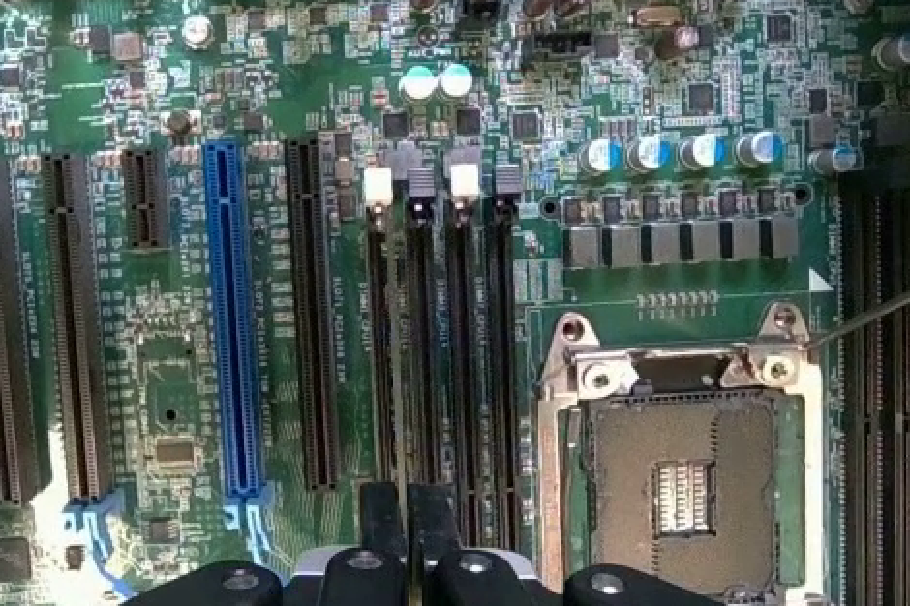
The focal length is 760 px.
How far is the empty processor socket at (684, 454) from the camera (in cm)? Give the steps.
True span ≈ 7.6 cm
Endpoints: (541, 457), (822, 453)
Span in pixels = √((822 - 541)² + (457 - 453)²) = 281 px
Distance = focal length · true span / span in pixels = 760 · 7.6 / 281 = 20.6 cm
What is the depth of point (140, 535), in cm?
20.8
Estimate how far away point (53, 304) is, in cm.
20.2
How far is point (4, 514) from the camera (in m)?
0.21
